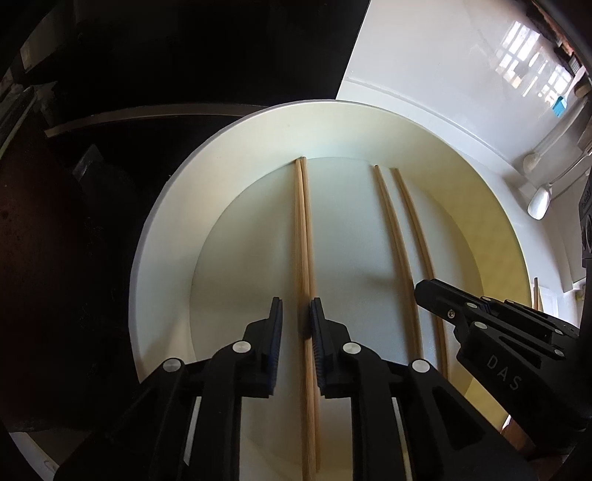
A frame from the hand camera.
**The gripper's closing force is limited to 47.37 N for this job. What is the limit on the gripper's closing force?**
The gripper's closing force is limited to 47.37 N.

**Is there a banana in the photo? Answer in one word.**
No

**At what distance from the camera does the spot at pixel (297, 86) appear?**
About 20.5 centimeters

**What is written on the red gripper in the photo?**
The gripper is black, marked DAS.

**Need the farther of the chopstick @ (302, 237) and the white bowl @ (174, 207) from the camera.**
The chopstick

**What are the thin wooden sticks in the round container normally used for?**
They look like chopsticks, which are normally used for picking up food.

